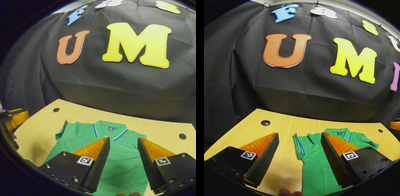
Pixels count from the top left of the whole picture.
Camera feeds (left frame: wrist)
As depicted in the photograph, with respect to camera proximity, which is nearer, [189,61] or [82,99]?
[189,61]

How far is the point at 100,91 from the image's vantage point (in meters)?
0.531

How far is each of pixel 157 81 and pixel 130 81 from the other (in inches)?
5.69

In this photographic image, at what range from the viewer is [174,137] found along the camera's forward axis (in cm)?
28.4

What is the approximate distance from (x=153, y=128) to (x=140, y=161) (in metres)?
0.249

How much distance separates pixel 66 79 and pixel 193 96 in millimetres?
840

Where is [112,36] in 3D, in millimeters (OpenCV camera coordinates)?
(42, -386, 370)

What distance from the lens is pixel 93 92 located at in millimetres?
557

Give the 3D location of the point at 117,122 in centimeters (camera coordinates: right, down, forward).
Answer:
(10.6, 15.9, 47.3)

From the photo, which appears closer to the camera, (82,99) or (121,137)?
(121,137)

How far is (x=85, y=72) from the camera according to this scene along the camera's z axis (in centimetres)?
52.1

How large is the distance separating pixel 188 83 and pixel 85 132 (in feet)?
1.990

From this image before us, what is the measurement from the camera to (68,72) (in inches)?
22.82

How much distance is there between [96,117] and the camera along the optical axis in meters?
0.531

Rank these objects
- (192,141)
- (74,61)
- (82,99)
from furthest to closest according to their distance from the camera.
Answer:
(82,99) > (74,61) > (192,141)

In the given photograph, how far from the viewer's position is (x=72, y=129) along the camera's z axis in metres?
0.433

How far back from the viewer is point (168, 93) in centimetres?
34.2
